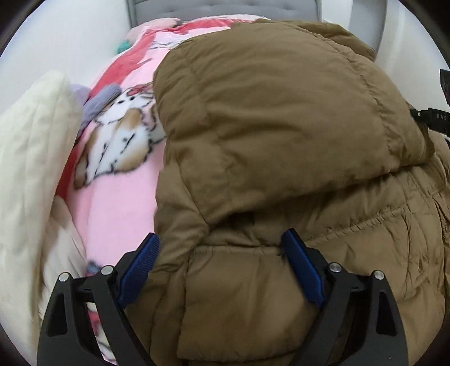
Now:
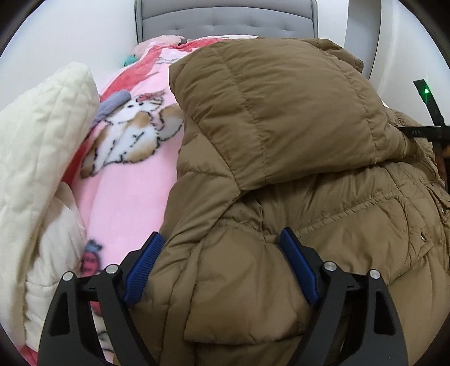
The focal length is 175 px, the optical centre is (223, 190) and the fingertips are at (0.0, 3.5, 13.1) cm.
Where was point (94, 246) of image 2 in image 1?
[95, 267]
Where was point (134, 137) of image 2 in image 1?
[125, 141]
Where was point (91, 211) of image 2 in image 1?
[88, 229]
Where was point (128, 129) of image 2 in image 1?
[118, 131]
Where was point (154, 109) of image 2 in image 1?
[146, 105]
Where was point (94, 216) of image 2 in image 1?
[91, 235]
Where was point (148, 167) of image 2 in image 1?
[140, 177]
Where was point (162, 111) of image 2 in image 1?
[154, 106]
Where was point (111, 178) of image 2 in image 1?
[104, 192]
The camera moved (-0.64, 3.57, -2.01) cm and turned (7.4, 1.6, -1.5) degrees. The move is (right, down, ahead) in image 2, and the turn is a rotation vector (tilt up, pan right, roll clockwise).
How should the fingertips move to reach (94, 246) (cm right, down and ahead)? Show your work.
Same point in image 1: (95, 267)
Lens distortion: too large to triangulate
Depth ~ 13.9 cm
Right of the camera ~ -13.6 cm
Down from the camera ~ 5.9 cm
From the fingertips = (right, down, depth) - fingertips = (-13.6, 5.9, 13.9) - (0.0, 3.5, 13.1) = (-13.6, 2.4, 0.8) cm
Between the fingers? no
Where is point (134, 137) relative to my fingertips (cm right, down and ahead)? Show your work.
Same point in image 1: (125, 141)
Lens distortion: large, but it mostly cancels out here
Without the rotation = (125, 141) rotated by (-7.4, -1.6, 1.5) degrees = (122, 162)
Disparity in y = 162 - 137 = 25 px
Pixels from centre = 162 - 190 = -28 px
Depth = (focal length * move down - pixels from centre * move ahead) / disparity = (175 * 3.57 - (-28) * (-2.01)) / 25 = (624.75 - 56.28) / 25 = 568.47 / 25 = 22.7 cm
Right of the camera ~ -13.2 cm
Down from the camera ~ -7.9 cm
From the fingertips = (right, down, depth) - fingertips = (-13.2, -7.9, 22.7) - (0.0, 3.5, 13.1) = (-13.2, -11.4, 9.6) cm
Between the fingers? no
